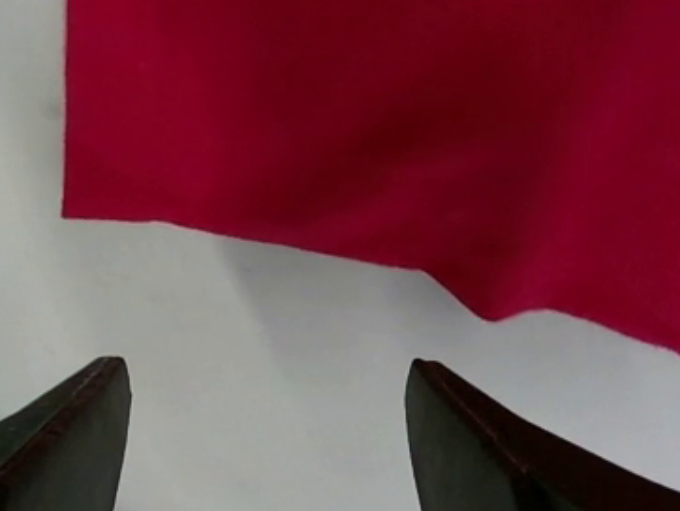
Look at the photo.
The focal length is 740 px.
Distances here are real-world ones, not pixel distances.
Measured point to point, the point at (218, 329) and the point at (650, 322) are 11.6cm apart.
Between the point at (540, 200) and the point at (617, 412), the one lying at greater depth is the point at (617, 412).
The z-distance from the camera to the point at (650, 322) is 20.0cm.
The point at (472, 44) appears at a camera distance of 14.8cm.
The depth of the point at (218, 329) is 21.0cm.
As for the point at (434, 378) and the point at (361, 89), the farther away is the point at (361, 89).
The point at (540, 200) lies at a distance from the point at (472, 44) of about 4.2cm.
